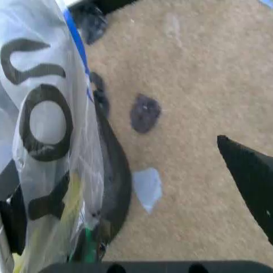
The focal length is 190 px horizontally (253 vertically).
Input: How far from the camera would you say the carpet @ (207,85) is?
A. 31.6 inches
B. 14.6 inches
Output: B
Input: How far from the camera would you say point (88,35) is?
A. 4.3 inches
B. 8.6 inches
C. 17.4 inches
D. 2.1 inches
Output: C
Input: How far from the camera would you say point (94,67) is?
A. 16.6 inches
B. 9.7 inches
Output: A
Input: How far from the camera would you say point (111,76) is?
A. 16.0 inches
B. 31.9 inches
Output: A
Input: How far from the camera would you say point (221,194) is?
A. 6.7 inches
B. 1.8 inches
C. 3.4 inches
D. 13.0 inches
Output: D
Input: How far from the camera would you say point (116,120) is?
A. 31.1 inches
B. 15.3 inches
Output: B
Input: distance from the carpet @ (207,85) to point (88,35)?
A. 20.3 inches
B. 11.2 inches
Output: B
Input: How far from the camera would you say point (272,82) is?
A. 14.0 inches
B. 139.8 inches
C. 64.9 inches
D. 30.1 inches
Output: A
